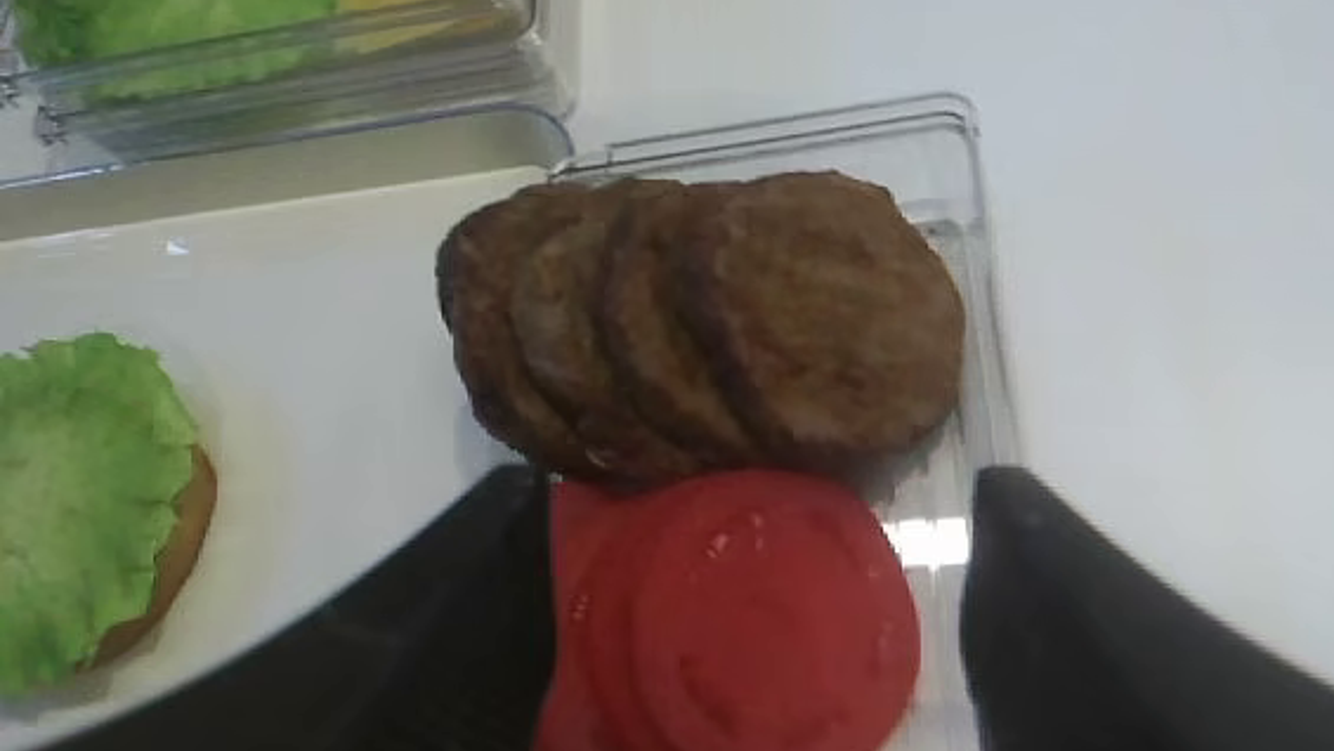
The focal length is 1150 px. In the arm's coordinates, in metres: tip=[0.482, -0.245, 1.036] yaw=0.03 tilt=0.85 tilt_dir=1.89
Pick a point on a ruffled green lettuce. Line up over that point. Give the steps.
Ruffled green lettuce: at (97, 426)
Going straight down, the gripper lands at: (992, 723)
Offset right in the picture: about -0.278 m
Offset up in the picture: about 0.094 m
Picture right, in the arm's axes = (cos(yaw), sin(yaw)) = (cos(0.03), sin(0.03)) = (1.000, 0.030)
Picture up, in the arm's axes = (-sin(yaw), cos(yaw)) = (-0.030, 1.000)
Move = offset right * picture right + offset up * picture up = -0.278 * (1.000, 0.030) + 0.094 * (-0.030, 1.000) = (-0.281, 0.086) m
Goal = tip + move = (0.482, -0.245) + (-0.281, 0.086) = (0.201, -0.159) m
Length of the move = sqrt((-0.281)^2 + 0.086^2) = 0.294 m
Lined up already (within 0.02 m)? 0.294 >= 0.02, so no
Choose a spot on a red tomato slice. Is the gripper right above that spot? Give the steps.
Red tomato slice: at (773, 619)
Going straight down, the gripper lands at: (992, 723)
Offset right in the picture: about -0.048 m
Offset up in the picture: about 0.022 m
Picture right, in the arm's axes = (cos(yaw), sin(yaw)) = (cos(0.03), sin(0.03)) = (1.000, 0.030)
Picture up, in the arm's axes = (-sin(yaw), cos(yaw)) = (-0.030, 1.000)
Move = offset right * picture right + offset up * picture up = -0.048 * (1.000, 0.030) + 0.022 * (-0.030, 1.000) = (-0.049, 0.021) m
Goal = tip + move = (0.482, -0.245) + (-0.049, 0.021) = (0.433, -0.224) m
Length of the move = sqrt((-0.049)^2 + 0.021^2) = 0.053 m
Lined up (within 0.02 m)? 0.053 >= 0.02, so no
